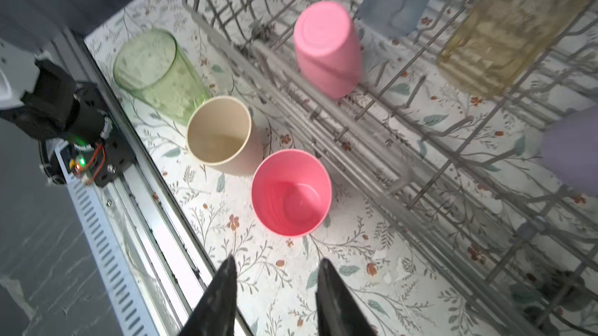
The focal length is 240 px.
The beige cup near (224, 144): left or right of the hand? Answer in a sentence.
With respect to the fingers, the beige cup near (224, 144) is located on the left.

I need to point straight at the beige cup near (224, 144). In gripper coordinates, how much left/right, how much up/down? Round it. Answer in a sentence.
The alignment correction needed for the beige cup near (224, 144) in the tool frame is 8 cm to the left and 8 cm down.

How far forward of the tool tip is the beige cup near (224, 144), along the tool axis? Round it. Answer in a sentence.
Measured along the approach axis, the fingertips are short of the beige cup near (224, 144) by 24 cm.

